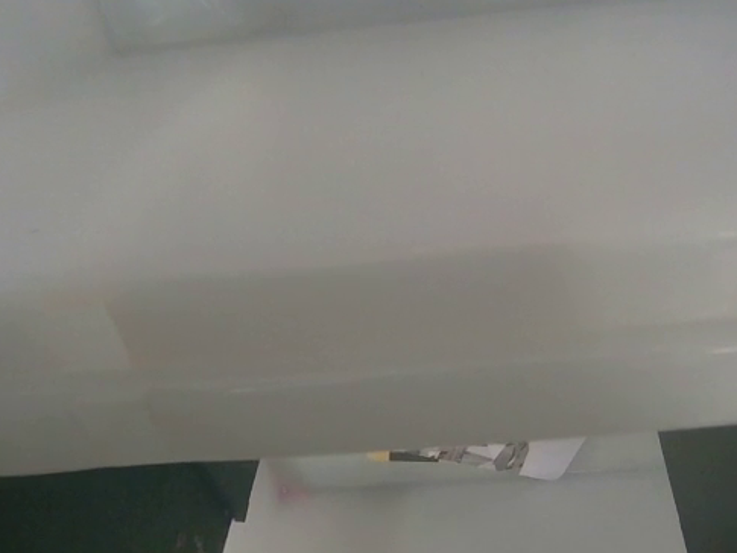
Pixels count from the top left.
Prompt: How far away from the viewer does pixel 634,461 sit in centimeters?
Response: 17.9 cm.

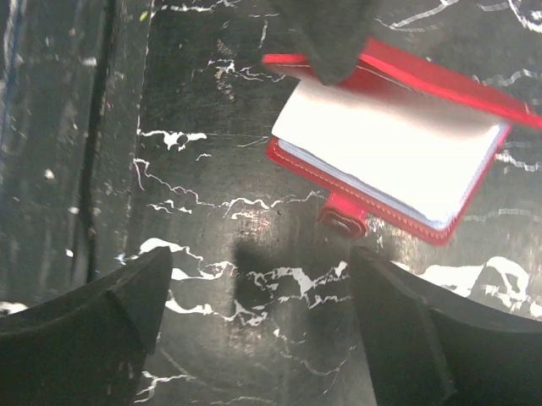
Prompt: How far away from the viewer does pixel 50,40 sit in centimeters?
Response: 24.0 cm.

